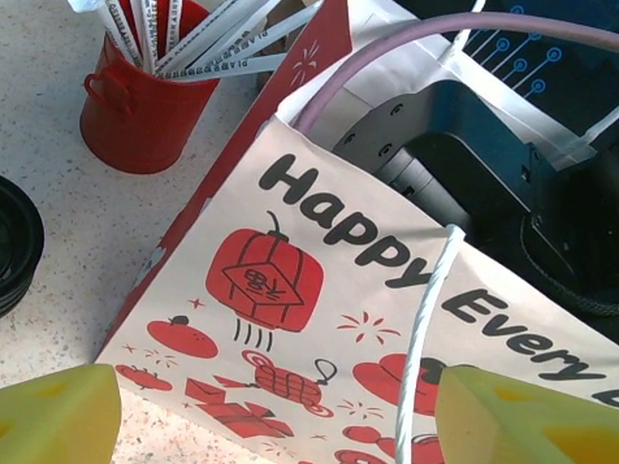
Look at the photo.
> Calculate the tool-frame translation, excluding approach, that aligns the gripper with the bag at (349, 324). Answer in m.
It's 0.029 m right and 0.062 m down.
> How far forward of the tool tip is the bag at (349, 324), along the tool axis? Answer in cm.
Roughly 9.3 cm ahead of the tips.
